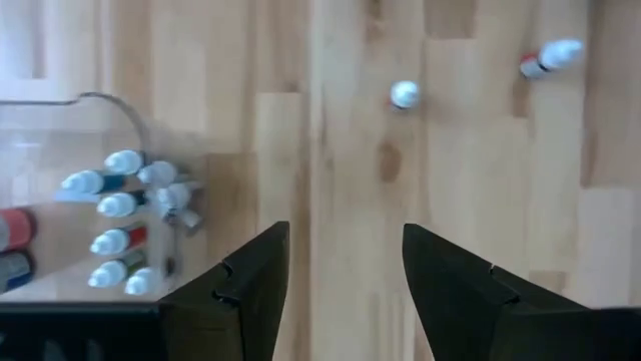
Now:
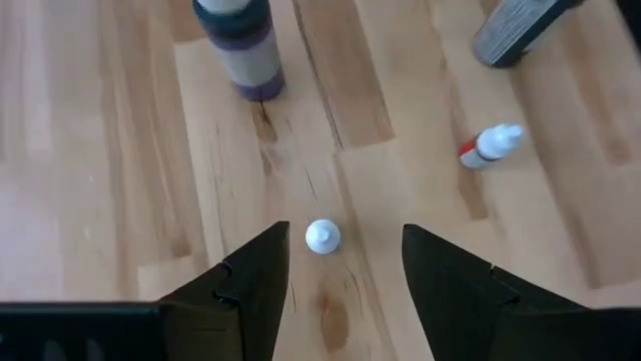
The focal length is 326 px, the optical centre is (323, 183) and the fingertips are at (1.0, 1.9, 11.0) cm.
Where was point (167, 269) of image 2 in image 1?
[279, 100]
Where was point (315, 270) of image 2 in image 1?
[386, 124]
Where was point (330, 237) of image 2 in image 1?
[412, 94]
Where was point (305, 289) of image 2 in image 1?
[375, 135]
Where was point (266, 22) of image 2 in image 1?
out of view
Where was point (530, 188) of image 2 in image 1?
[567, 104]
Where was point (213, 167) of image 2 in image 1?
[327, 28]
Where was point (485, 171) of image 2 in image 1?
[535, 81]
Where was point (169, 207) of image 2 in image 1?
[289, 54]
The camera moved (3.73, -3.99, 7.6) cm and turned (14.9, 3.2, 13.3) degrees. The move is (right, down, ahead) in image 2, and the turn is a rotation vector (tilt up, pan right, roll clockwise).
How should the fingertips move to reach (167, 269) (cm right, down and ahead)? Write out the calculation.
In image 1: (279, 100)
Lens distortion: small
With the camera's turn undone = (279, 100) rotated by (-14.9, -3.2, -13.3) degrees = (254, 200)
Shift in x = 254 - 167 = 87 px
Pixels from centre = 254 - 323 = -69 px
Depth = (focal length × move right - pixels from centre × move ahead) / shift = (326 × 3.73 - (-69) × 7.6) / 87 = (1215.98 - (-524.4)) / 87 = 1740.38 / 87 = 20.0 cm
Right of the camera = (x - centre x) × depth / focal length = (167 - 323) × 20.0 / 326 = -9.6 cm
Down from the camera = (y - centre y) × depth / focal length = (269 - 183) × 20.0 / 326 = 5.3 cm
Offset = (right, down, depth) - fingertips = (-9.6, 5.3, 20.0) - (1.0, 1.9, 11.0) = (-10.6, 3.4, 9.0) cm
Between the fingers? no
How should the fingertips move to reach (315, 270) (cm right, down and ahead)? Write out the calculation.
In image 1: (386, 124)
Lens distortion: small
With the camera's turn undone = (386, 124) rotated by (-14.9, -3.2, -13.3) degrees = (361, 198)
Shift in y = 198 - 270 = -72 px
Pixels from centre = 198 - 183 = 15 px
Depth = (focal length × move down - pixels from centre × move ahead) / shift = (326 × (-3.99) - 15 × 7.6) / (-72) = (-1300.74 - 114) / (-72) = -1414.74 / (-72) = 19.6 cm
Right of the camera = (x - centre x) × depth / focal length = (315 - 323) × 19.6 / 326 = -0.5 cm
Down from the camera = (y - centre y) × depth / focal length = (270 - 183) × 19.6 / 326 = 5.2 cm
Offset = (right, down, depth) - fingertips = (-0.5, 5.2, 19.6) - (1.0, 1.9, 11.0) = (-1.5, 3.3, 8.6) cm
Between the fingers? no
